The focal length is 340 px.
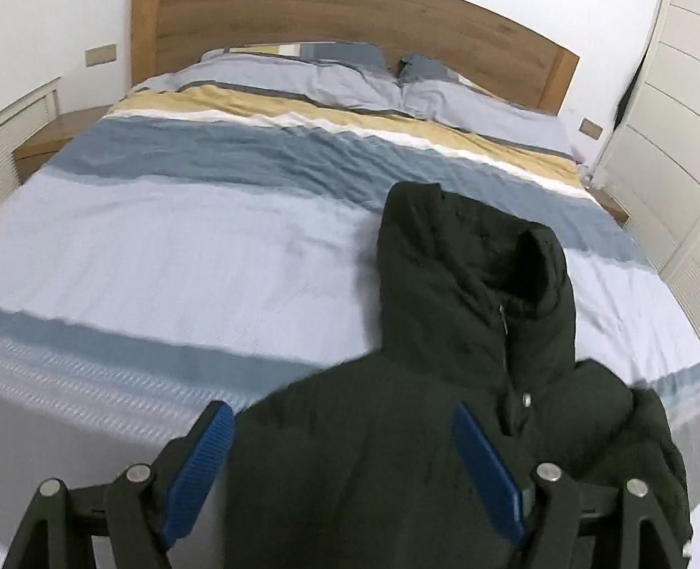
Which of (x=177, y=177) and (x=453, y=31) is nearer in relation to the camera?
(x=177, y=177)

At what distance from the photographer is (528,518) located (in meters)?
0.055

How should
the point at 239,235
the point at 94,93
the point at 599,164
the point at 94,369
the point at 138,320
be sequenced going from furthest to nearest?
the point at 599,164 > the point at 94,93 > the point at 239,235 > the point at 138,320 > the point at 94,369

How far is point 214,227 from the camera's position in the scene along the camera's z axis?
44.2cm

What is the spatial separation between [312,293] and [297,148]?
1.313 ft

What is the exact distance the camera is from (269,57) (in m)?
0.909

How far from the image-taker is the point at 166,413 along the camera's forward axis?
10.10 inches

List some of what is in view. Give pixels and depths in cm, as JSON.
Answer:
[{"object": "striped bed", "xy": [155, 249], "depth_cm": 38.8}, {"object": "black padded hooded jacket", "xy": [460, 360], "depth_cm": 31.3}]

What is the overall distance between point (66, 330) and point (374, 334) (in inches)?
13.82

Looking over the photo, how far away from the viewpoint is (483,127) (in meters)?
0.977

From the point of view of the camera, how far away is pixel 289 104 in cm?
84.3

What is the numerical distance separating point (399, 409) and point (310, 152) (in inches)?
21.60

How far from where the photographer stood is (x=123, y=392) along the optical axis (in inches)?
10.06

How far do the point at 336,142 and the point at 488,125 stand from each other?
60.8cm

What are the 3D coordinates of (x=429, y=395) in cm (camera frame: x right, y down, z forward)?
(6.9, 9.4, 27.5)

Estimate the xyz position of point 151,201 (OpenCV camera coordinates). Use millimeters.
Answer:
(-308, -136, 455)

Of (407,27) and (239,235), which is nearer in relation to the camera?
(239,235)

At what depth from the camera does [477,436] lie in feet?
0.290
